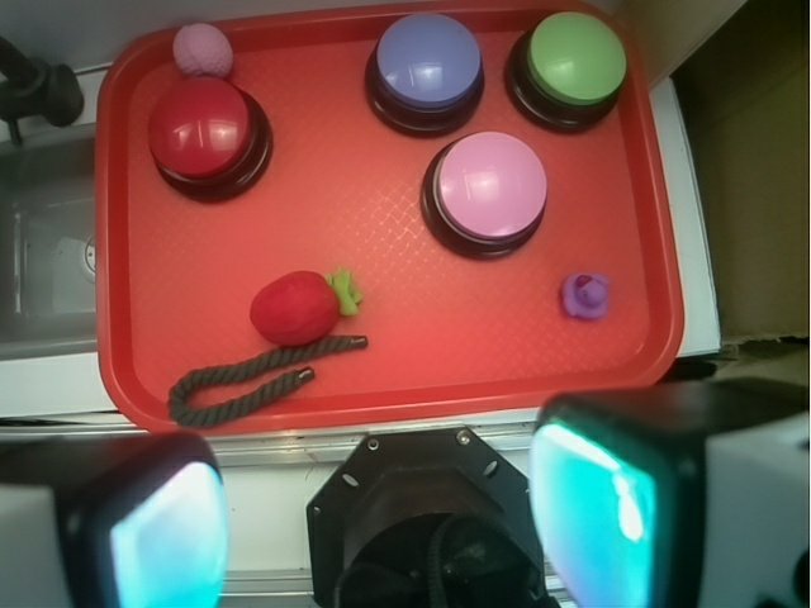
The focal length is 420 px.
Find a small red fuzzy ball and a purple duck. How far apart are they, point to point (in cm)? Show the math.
Small red fuzzy ball: pixel (294, 308), depth ~ 25.5 cm
Purple duck: pixel (586, 295), depth ~ 27.9 cm
Gap across the image ~ 19.1 cm
Depth gap = 27.9 - 25.5 = 2.4 cm
Straight-line distance = sqrt(gap across the image**2 + depth gap**2) = sqrt(19.1**2 + 2.4**2) = 19.3 cm
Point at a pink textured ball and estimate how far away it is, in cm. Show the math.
Position in the image: (204, 50)
Edge pixels: (172, 47), (231, 51)
Apparent span = sqrt((231 - 172)**2 + (51 - 47)**2) = 59 px
Real span ~ 4.1 cm
Depth = focal length * real span / apparent span = 420 * 4.1 / 59 = 29.2 cm
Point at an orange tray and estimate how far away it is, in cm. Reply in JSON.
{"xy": [507, 343], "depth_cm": 29.4}
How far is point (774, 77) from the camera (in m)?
0.239
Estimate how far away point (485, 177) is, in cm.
26.7
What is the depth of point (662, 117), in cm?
31.5
